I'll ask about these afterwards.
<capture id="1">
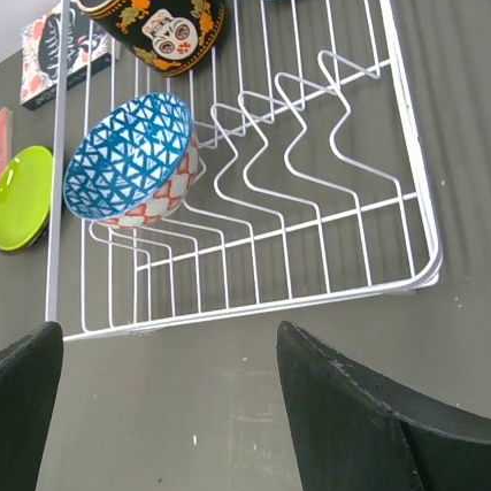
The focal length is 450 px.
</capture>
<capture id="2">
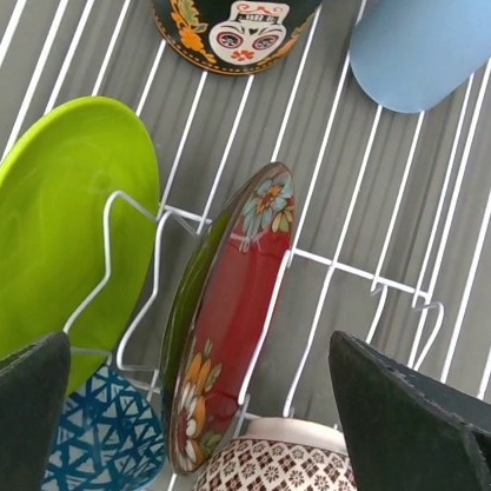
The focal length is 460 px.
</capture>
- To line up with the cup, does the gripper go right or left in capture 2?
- right
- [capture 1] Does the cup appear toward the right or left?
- left
